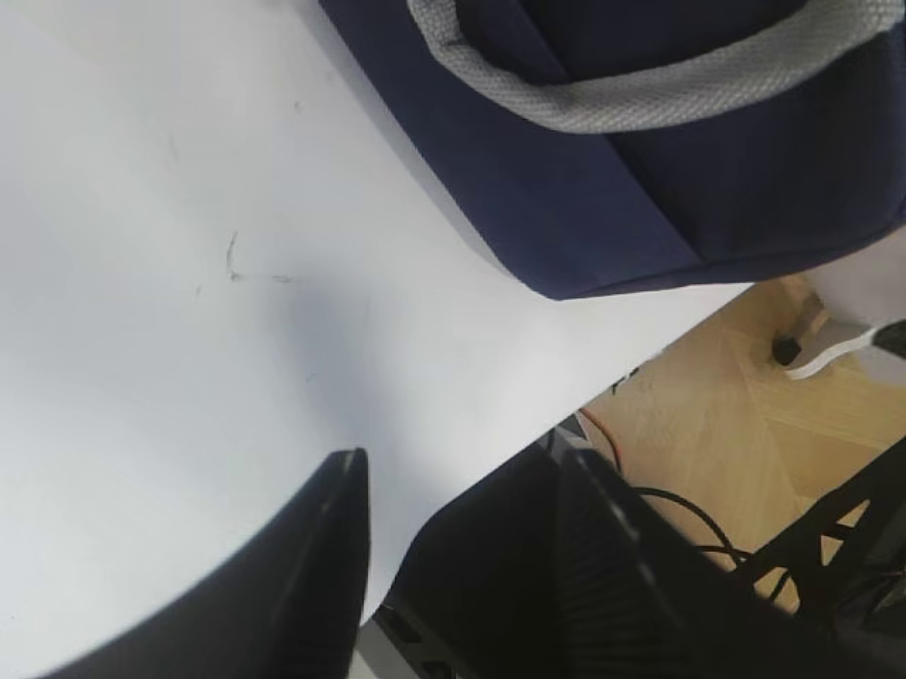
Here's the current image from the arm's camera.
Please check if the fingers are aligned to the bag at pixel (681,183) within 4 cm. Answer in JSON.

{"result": false}

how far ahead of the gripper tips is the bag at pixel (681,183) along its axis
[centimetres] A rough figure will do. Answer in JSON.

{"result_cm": 10}

